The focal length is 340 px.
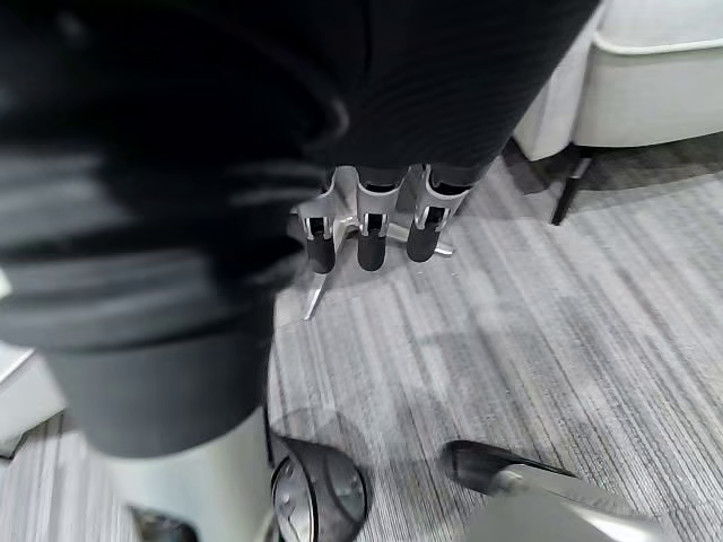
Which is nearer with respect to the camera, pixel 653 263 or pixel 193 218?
pixel 193 218

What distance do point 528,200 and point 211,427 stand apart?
0.736 metres

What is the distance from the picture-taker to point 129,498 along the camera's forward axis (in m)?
0.066

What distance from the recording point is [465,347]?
590 mm

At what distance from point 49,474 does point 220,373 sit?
1.105 meters

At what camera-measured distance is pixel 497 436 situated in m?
0.521

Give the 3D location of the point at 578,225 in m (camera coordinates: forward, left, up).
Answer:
(0.621, -0.418, 0.111)

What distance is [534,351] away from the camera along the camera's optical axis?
21.92 inches

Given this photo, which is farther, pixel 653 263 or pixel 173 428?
pixel 653 263

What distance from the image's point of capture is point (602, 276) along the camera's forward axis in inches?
22.67

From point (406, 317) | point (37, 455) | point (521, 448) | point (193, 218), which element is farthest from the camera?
point (37, 455)

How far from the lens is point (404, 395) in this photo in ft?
1.927

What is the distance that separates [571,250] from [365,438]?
49.6 cm

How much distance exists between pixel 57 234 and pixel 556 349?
63.7 cm

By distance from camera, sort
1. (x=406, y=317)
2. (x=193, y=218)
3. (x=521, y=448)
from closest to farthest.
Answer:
1. (x=193, y=218)
2. (x=521, y=448)
3. (x=406, y=317)

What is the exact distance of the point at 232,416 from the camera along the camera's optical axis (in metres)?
0.065

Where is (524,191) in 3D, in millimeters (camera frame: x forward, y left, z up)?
(675, -345, 188)

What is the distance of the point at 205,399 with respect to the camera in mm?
61

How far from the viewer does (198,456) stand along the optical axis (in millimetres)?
64

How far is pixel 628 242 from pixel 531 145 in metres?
0.261

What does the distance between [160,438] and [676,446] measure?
0.663 m

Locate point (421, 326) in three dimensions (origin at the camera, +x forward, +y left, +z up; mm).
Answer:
(629, -130, -78)
